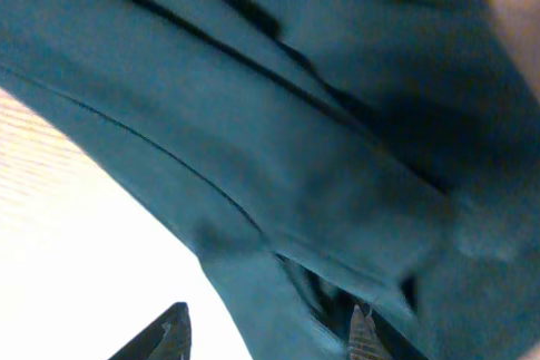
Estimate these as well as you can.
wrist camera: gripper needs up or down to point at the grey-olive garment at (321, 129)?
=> Move the hand up.
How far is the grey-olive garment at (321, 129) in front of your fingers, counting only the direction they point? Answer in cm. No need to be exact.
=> It's 10 centimetres.
